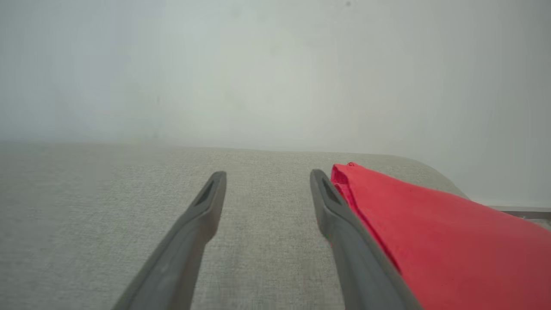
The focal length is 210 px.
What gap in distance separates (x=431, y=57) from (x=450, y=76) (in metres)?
0.063

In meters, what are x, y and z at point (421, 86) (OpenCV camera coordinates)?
(0.303, -0.139, 0.424)

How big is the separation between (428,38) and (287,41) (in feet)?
0.849

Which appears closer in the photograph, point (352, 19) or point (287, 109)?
point (352, 19)

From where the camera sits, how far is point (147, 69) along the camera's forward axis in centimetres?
41.1

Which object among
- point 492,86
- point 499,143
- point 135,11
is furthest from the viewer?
point 499,143

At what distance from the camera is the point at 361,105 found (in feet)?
1.477

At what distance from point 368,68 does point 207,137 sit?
1.238 ft

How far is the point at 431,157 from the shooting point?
0.530 metres

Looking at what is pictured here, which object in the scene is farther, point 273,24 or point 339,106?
point 339,106

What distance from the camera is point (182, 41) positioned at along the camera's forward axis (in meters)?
0.383

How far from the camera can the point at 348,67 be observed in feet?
1.334

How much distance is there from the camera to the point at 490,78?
408 mm

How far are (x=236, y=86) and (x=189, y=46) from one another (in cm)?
11.0

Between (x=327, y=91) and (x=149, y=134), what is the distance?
419 mm

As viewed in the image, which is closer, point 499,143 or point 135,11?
point 135,11

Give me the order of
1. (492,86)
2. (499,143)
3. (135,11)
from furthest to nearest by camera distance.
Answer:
(499,143)
(492,86)
(135,11)

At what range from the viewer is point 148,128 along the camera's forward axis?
48.8cm

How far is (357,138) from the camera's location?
1.640 ft

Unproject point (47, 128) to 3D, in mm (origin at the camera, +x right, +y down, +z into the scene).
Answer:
(-550, -65, 489)

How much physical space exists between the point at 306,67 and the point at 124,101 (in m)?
0.393

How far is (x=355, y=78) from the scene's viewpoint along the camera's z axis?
41.8cm

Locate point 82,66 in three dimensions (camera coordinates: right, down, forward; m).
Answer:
(-0.384, -0.176, 0.407)
